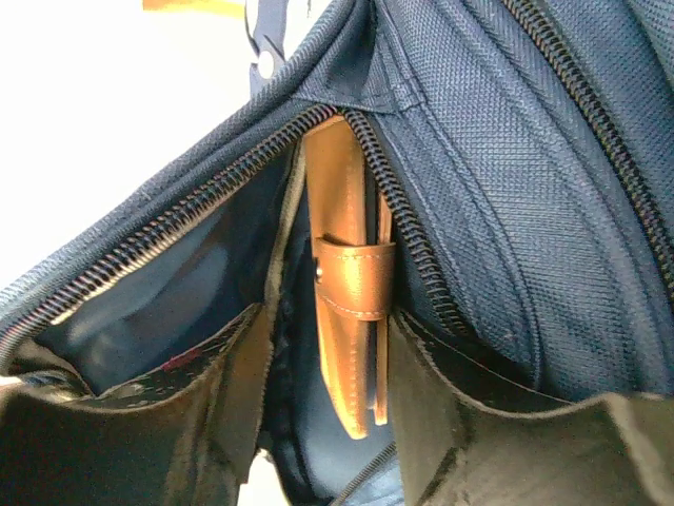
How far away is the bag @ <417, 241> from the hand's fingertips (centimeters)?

5.8

